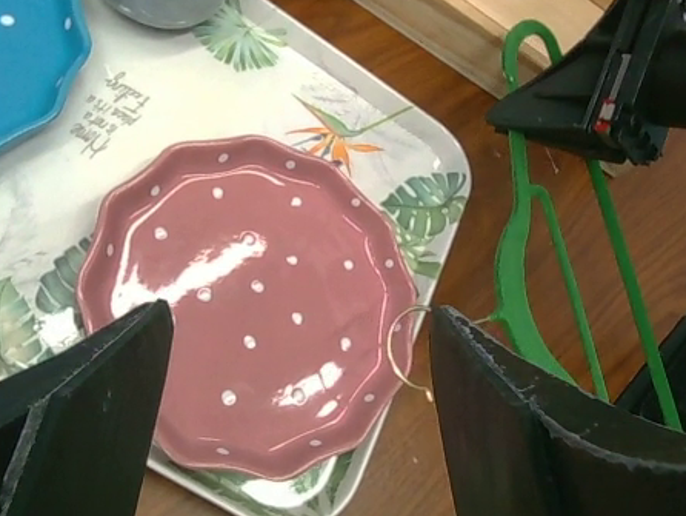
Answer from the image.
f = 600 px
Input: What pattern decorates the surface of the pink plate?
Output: It is decorated with scattered white dots.
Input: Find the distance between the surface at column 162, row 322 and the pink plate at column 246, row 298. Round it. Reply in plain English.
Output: 8 inches or so.
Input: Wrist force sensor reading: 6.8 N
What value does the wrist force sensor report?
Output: The wrist force sensor reports 6.8 N.
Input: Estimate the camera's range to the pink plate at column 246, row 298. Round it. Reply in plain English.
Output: 14 inches, roughly.
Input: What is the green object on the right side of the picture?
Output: A green clothes hanger.
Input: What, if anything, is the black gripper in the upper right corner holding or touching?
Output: A green hanger.
